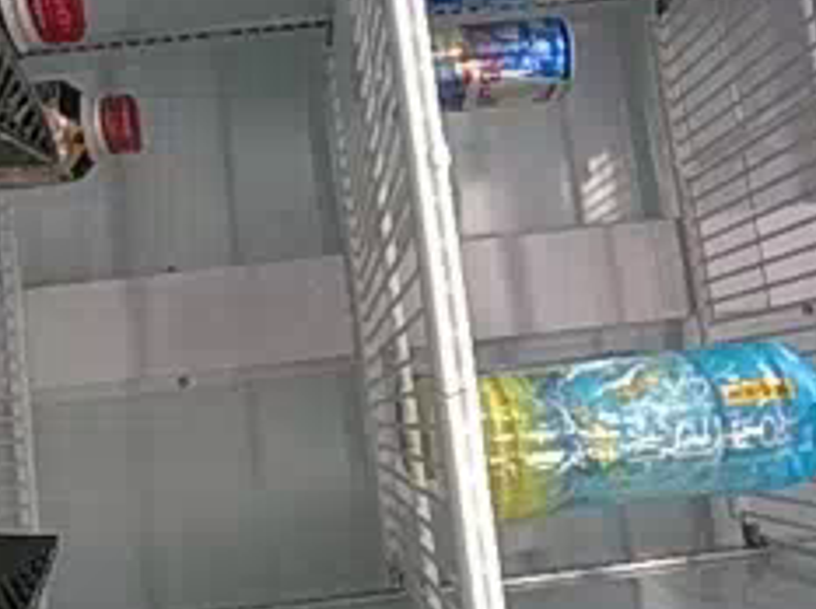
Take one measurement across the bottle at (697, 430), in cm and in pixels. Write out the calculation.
Physical size ≈ 6.2 cm
Endpoints: (689, 352), (705, 495)
Size in pixels = √((705 - 689)² + (495 - 352)²) = 144 px
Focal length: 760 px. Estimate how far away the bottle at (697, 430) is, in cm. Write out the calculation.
Distance from the camera = focal length × physical size / size in pixels = 760 × 6.2 / 144 = 32.7 cm
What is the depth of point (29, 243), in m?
0.640
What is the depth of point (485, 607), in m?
0.272
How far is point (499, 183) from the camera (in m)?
0.656
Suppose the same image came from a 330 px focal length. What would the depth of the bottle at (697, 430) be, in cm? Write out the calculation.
Distance from the camera = focal length × physical size / size in pixels = 330 × 6.2 / 144 = 14.2 cm
